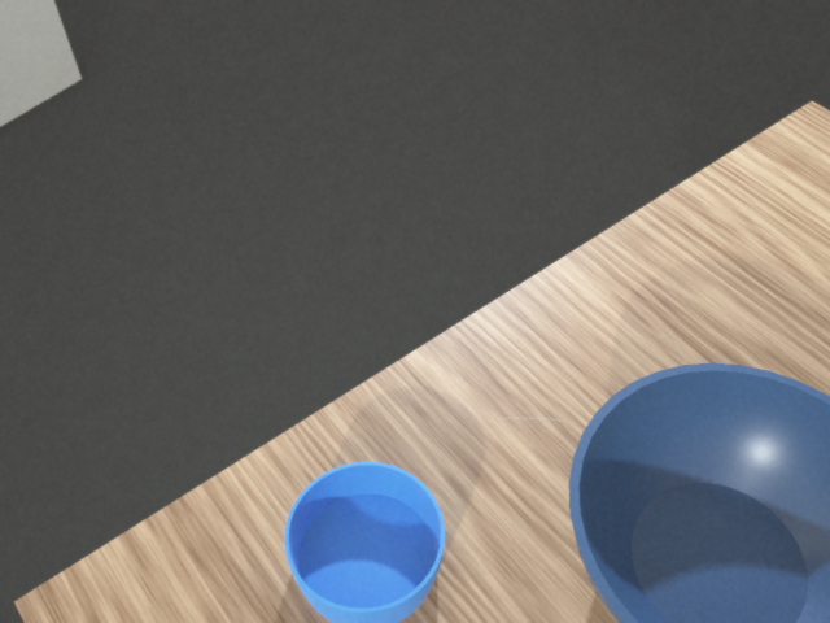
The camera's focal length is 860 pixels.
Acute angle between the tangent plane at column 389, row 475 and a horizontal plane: 86°
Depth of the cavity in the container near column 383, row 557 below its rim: 1.7 cm
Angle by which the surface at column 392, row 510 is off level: 0°
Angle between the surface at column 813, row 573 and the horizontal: 38°
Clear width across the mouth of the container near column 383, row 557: 4.6 cm
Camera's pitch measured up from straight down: 39°
